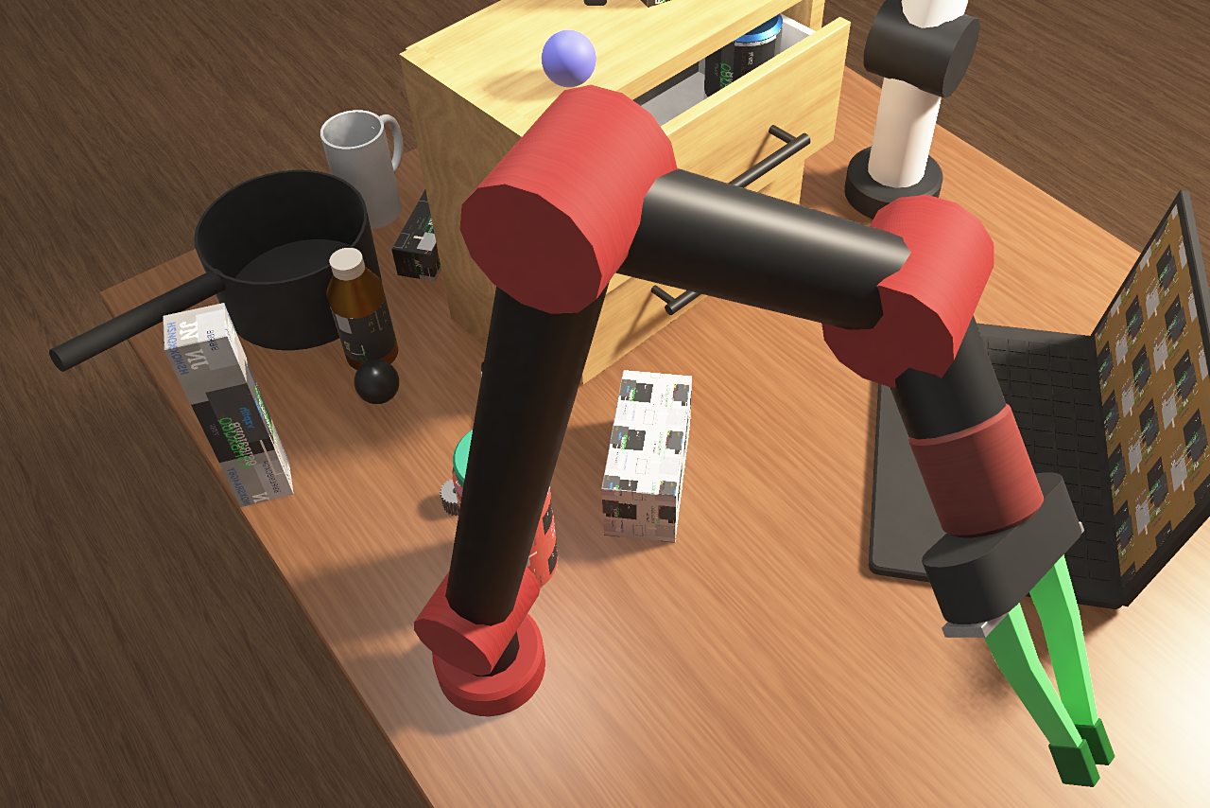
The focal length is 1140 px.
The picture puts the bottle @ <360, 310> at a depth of 1.061 meters.
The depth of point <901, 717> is 0.877 meters.
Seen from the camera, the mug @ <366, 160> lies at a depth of 1.192 meters.
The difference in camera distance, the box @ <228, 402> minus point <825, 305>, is 0.395 meters.
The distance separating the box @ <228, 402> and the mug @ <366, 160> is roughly 0.374 meters.
